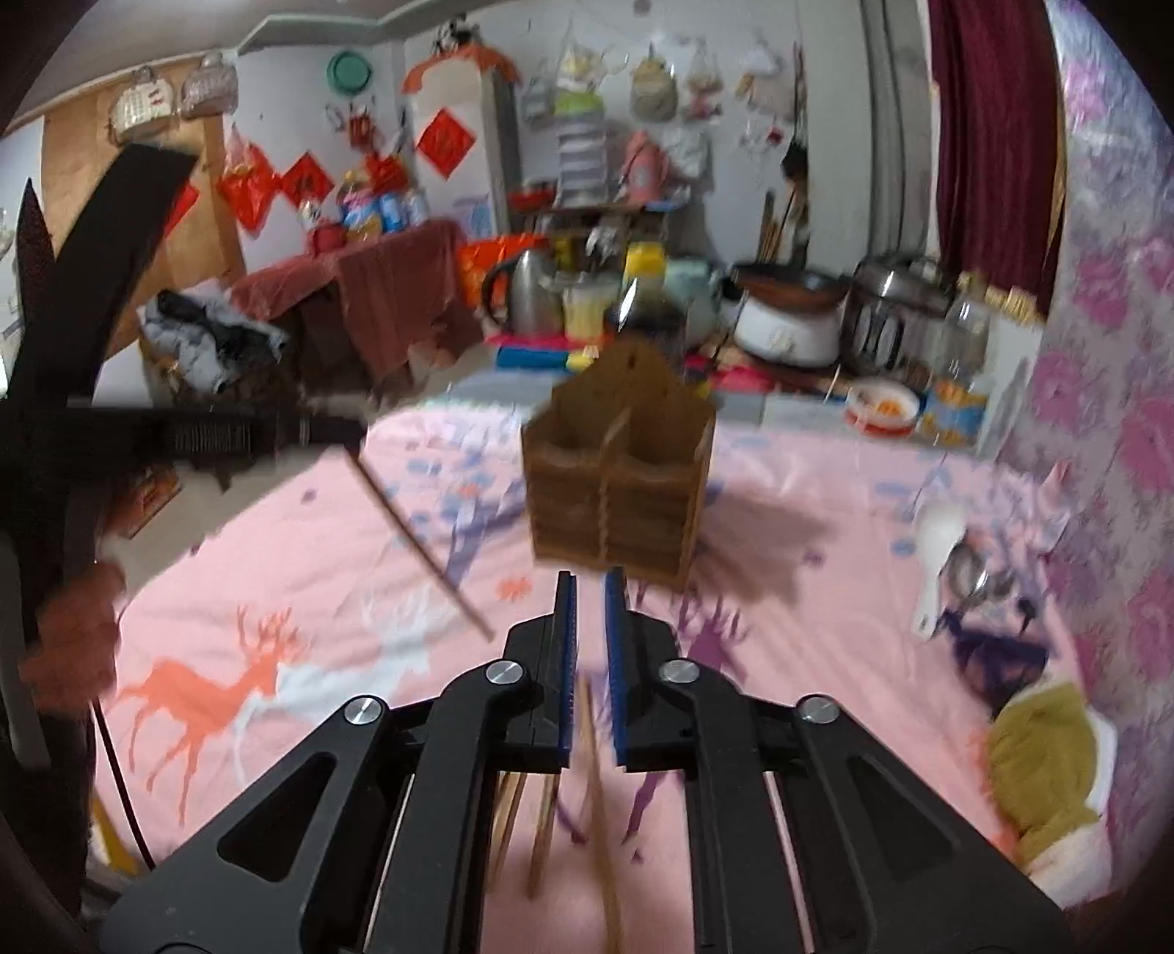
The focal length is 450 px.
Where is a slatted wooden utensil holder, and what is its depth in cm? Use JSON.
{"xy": [617, 452], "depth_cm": 34.8}
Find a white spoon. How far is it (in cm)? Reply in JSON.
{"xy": [939, 531], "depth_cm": 37.4}
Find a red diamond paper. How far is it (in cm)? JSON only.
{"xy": [446, 140], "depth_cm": 193.4}
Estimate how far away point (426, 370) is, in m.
2.096
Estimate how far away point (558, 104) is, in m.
1.655
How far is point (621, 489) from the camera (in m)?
0.347
